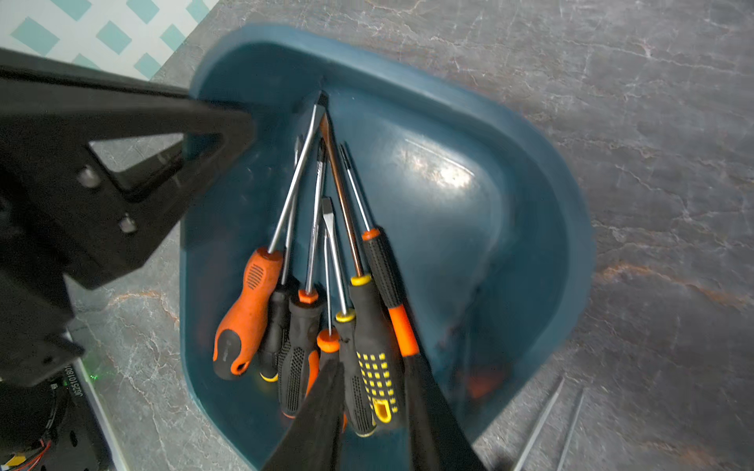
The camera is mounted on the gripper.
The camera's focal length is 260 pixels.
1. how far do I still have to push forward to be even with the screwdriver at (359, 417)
About 1.6 inches along the axis.
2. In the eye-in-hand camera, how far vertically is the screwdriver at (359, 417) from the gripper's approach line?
It's 3.6 inches down.
